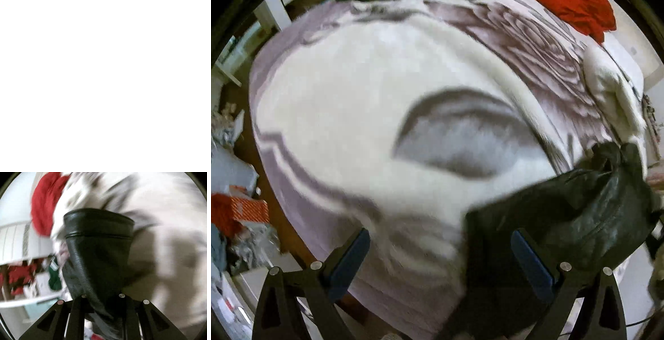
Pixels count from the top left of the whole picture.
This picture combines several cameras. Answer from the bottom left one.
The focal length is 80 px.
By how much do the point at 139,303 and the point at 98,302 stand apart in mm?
45

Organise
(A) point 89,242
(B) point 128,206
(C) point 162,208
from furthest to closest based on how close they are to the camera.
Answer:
1. (B) point 128,206
2. (C) point 162,208
3. (A) point 89,242

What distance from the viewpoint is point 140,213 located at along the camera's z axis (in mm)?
151

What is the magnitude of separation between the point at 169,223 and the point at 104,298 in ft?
0.57

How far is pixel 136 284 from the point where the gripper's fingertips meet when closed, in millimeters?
75

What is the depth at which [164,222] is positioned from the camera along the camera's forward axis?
11.7 centimetres

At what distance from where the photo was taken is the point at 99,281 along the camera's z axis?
0.232 ft

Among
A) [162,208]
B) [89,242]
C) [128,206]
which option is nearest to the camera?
[89,242]

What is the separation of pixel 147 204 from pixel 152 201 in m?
0.02

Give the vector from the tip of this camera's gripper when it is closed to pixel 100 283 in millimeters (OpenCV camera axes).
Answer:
(-5, -14, -58)

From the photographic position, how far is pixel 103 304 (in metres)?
0.07

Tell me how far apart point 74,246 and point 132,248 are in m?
0.14

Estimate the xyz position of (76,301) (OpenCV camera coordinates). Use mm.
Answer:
(-30, 45, 73)

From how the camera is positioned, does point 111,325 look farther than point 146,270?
No

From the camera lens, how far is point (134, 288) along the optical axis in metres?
0.16

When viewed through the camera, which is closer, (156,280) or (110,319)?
(110,319)

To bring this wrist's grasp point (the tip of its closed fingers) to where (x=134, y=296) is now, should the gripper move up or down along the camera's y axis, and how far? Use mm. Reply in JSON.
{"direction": "down", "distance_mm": 49}

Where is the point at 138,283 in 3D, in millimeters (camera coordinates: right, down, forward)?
(72, 54, 155)

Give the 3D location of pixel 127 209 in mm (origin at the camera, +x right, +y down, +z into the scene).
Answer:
(58, -127, 172)

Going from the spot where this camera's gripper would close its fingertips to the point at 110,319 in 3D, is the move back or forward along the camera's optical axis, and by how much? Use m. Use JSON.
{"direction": "back", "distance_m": 0.060}

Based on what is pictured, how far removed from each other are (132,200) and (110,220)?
16.0 cm

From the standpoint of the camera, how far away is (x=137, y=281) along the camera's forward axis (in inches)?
6.22

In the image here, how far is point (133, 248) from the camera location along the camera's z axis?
0.17m

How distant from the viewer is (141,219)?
153 millimetres

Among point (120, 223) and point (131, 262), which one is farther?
point (131, 262)

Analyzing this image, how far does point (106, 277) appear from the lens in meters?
0.07

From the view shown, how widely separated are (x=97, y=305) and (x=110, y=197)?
27.3 cm
